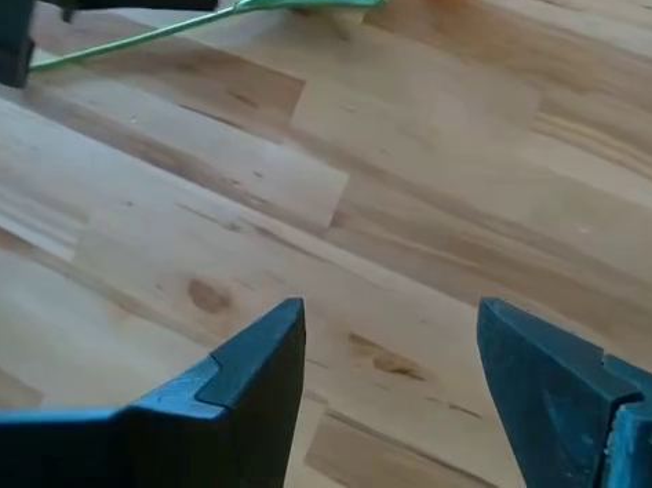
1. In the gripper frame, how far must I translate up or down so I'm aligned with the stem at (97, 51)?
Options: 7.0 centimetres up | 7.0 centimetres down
7.0 centimetres up
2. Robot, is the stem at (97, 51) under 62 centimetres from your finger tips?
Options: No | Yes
Yes
